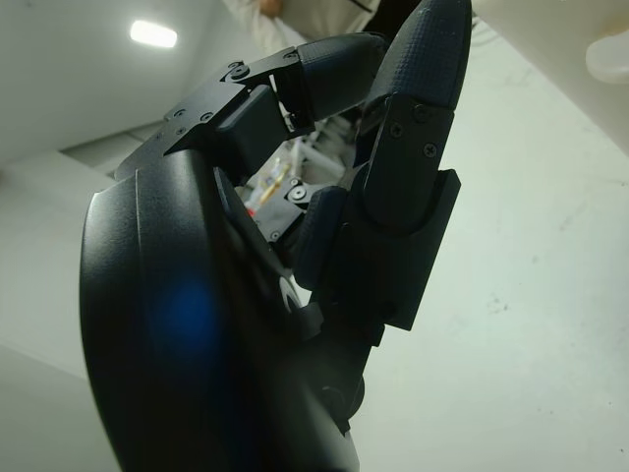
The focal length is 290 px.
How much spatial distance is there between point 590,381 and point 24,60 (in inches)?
126.19

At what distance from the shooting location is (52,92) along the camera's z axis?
7.735 ft

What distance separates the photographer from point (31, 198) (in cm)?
222.2

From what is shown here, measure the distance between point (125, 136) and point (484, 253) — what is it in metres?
3.924

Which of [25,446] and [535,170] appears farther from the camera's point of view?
[25,446]

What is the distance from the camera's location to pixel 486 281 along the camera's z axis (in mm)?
234

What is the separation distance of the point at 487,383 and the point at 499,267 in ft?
0.282

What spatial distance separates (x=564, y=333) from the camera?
0.564 ft

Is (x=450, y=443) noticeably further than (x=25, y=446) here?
No

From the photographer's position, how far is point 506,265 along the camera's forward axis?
0.743ft

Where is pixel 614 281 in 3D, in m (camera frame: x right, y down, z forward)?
(0.176, 0.030, 0.162)

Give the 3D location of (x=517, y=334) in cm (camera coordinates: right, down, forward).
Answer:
(14.1, 7.1, 19.5)

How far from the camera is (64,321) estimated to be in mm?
1672

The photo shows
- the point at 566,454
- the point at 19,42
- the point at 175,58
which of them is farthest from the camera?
the point at 175,58

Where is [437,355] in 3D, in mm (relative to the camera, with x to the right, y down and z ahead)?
(107, 104, 239)

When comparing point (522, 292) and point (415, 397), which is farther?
point (415, 397)

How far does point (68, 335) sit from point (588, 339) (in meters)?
2.156

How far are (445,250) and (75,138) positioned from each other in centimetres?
356.4

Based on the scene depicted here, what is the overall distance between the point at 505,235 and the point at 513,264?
29mm

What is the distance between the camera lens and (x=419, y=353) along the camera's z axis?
0.257m

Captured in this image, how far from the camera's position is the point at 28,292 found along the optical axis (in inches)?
67.64

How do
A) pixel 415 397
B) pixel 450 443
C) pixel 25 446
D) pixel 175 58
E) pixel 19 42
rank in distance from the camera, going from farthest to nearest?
pixel 175 58
pixel 19 42
pixel 25 446
pixel 415 397
pixel 450 443

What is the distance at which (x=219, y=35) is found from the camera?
3121 mm
